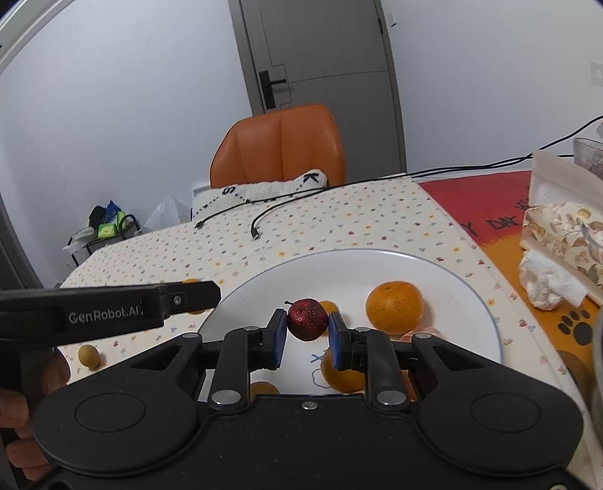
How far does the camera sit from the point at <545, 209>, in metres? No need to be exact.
0.21 metres
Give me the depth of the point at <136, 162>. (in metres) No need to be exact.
1.55 metres
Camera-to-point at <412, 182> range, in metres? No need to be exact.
0.47 metres
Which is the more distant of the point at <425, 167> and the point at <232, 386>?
The point at <425, 167>
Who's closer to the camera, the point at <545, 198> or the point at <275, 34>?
The point at <545, 198>
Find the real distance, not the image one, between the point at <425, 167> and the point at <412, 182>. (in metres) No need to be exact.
1.10 metres
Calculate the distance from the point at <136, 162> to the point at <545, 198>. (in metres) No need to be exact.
2.00 metres
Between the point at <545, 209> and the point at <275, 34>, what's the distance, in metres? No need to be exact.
1.64 metres
